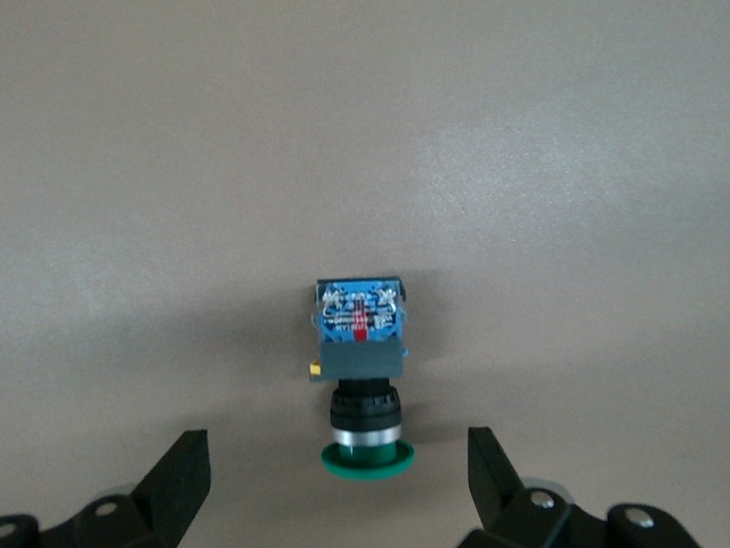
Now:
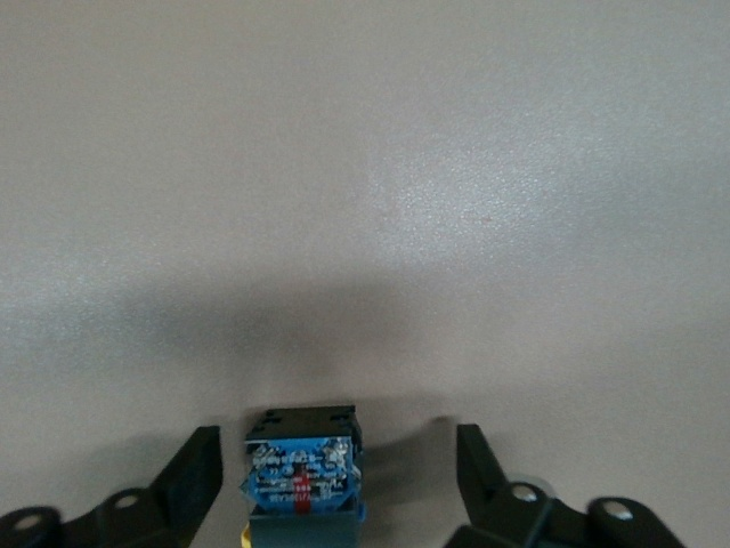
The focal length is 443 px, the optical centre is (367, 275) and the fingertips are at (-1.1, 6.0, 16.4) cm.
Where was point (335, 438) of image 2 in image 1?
[387, 283]
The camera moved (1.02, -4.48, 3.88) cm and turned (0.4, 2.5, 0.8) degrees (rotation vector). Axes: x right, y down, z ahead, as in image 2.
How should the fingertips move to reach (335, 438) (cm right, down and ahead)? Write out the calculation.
Match in image 1: (387, 283)
Lens distortion: small
With the camera's turn undone = (387, 283) rotated by (-0.4, -2.5, -0.8) degrees = (368, 286)
Disparity in y = 286 - 438 = -152 px
Pixels from centre = 286 - 275 = 11 px
Depth = (focal length * move down - pixels from centre * move ahead) / disparity = (443 * (-4.48) - 11 * 3.88) / (-152) = (-1984.64 - 42.68) / (-152) = -2027.32 / (-152) = 13.3 cm
Right of the camera = (x - centre x) * depth / focal length = (335 - 367) * 13.3 / 443 = -1.0 cm
Down from the camera = (y - centre y) * depth / focal length = (438 - 275) * 13.3 / 443 = 4.9 cm
Offset = (right, down, depth) - fingertips = (-1.0, 4.9, 13.3) - (-1.1, 6.0, 16.4) = (0.1, -1.1, -3.1) cm
Would closing now pinch that exact spot? maybe
